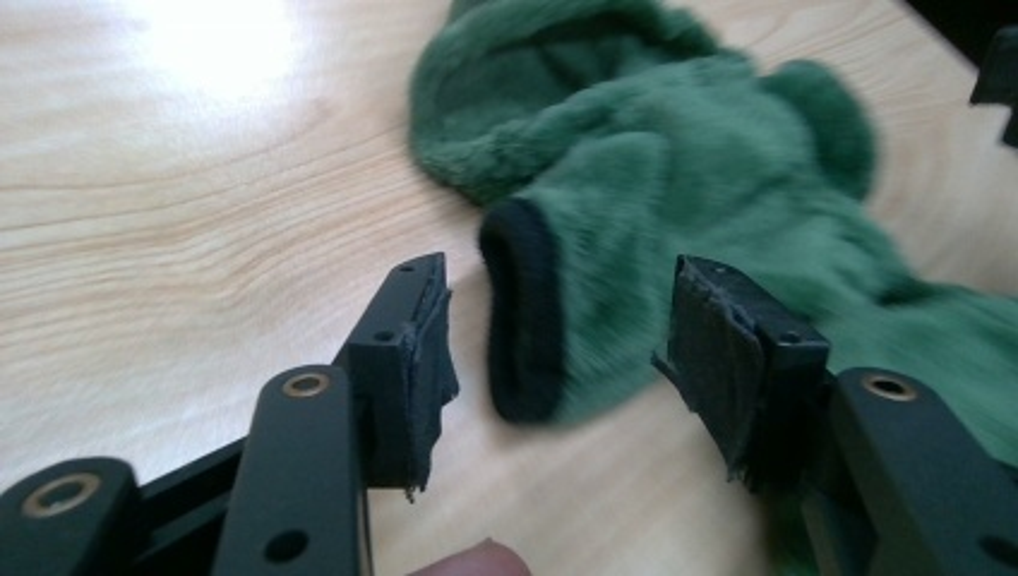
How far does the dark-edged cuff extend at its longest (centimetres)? Somewhere around 5.5 centimetres.
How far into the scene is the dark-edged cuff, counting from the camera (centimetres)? Estimated at 12.5 centimetres.
